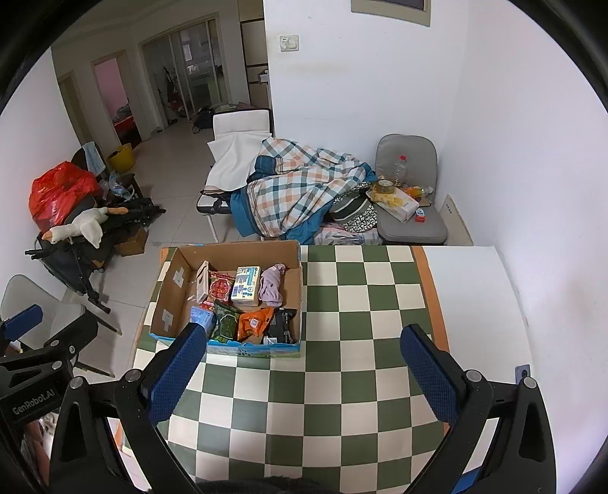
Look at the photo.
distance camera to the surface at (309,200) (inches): 43
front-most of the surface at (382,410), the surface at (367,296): surface at (382,410)
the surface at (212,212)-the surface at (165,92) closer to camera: surface at (212,212)
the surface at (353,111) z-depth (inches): 40
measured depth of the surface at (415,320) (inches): 21
